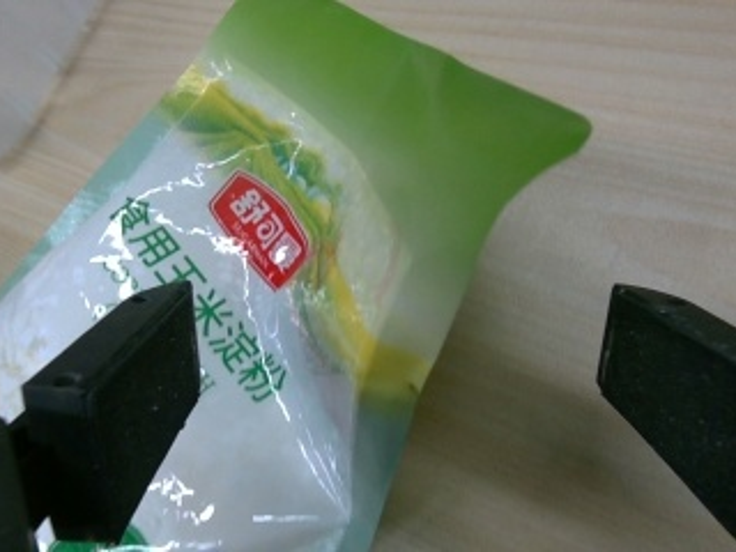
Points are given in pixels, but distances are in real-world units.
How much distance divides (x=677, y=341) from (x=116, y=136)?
0.210 meters

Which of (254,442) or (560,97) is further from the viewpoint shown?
(560,97)

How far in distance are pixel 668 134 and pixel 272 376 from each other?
0.129 meters

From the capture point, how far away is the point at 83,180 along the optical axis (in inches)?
8.03

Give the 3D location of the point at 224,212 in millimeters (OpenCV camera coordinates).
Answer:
(-42, -19, 145)

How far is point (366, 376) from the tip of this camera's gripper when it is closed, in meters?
0.029

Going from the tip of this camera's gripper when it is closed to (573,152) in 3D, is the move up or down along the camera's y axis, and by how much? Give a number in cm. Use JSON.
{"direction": "up", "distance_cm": 4.3}

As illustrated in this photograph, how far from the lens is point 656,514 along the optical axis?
0.391ft

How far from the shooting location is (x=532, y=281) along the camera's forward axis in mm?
142

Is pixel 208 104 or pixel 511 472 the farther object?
pixel 208 104

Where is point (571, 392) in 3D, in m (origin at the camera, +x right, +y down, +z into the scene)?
(0.053, 0.030, 0.131)

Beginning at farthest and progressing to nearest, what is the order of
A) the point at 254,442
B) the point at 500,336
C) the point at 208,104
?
the point at 208,104 → the point at 500,336 → the point at 254,442

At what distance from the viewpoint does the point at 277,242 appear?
143mm

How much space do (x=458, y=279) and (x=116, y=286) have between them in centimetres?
9.5

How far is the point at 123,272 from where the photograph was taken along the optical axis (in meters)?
0.135

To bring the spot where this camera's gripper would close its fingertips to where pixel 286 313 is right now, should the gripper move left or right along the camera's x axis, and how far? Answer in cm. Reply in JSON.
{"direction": "left", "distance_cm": 2.8}

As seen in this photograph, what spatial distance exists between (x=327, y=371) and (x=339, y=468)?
0.082 feet

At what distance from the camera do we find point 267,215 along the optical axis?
0.145 meters

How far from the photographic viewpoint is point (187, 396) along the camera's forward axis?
0.296ft

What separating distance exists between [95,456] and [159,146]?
117mm

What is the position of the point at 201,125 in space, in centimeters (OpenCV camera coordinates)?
(-5.3, -4.8, 15.7)

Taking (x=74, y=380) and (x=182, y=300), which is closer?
(x=74, y=380)

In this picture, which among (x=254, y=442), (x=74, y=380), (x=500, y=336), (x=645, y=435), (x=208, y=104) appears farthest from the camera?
(x=208, y=104)

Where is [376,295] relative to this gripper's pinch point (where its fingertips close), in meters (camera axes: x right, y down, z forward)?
(-0.003, -0.001, 0.028)

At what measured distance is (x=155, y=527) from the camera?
10.8 cm

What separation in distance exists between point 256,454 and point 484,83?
130mm

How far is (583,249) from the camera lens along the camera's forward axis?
0.141 metres
